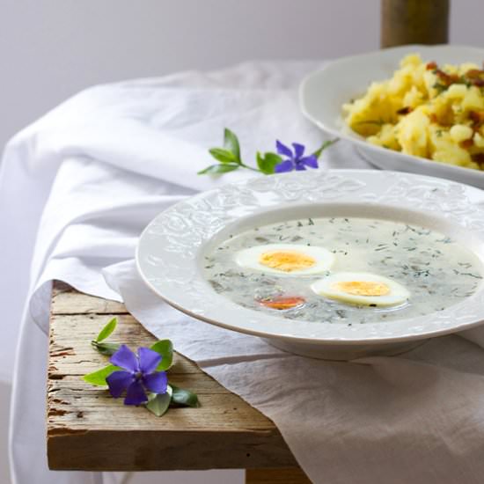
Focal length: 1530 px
Estimate depth: the purple periwinkle flower at pixel (136, 375).
A: 59.6 inches
B: 113.8 inches
C: 217.6 inches
D: 31.2 inches
D
How far back from the lens is the green sprig with flower at pixel (263, 159)?
A: 75.9 inches
B: 41.4 inches
B
Depth reading at the egg yolk at pixel (362, 288)?
A: 31.5 inches
B: 66.6 inches
A
What is the distance between the camera and the halved hard-boiled egg at pixel (286, 259)?
A: 32.9 inches
B: 20.5 inches
A
Tell me the distance from the camera to the surface at (34, 313).
A: 24.4 inches
B: 36.9 inches
B
